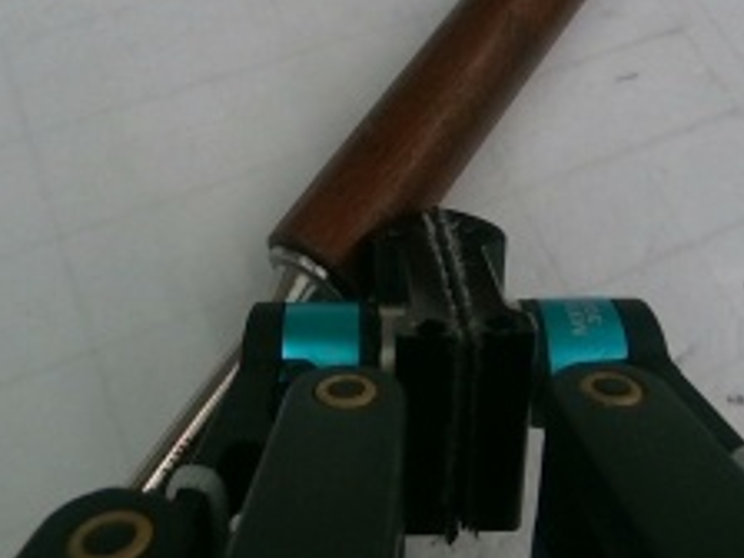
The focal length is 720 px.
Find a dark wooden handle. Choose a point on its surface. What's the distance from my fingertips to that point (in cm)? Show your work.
Where the fingertips would meet: at (415, 290), depth: about 11.2 cm
Dark wooden handle: at (396, 167), depth: about 9.0 cm
Forward = object depth - fingertip depth = 9.0 - 11.2 = -2.2 cm
Right of the fingertips: about -0.4 cm
Down from the fingertips: about -1.7 cm
Distance = sqrt(forward^2 + right^2 + down^2) = sqrt((-2.2)^2 + (-0.4)^2 + (-1.7)^2) = 2.8 cm
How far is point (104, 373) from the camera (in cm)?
10.4
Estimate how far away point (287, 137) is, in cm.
12.1
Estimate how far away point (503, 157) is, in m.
0.122
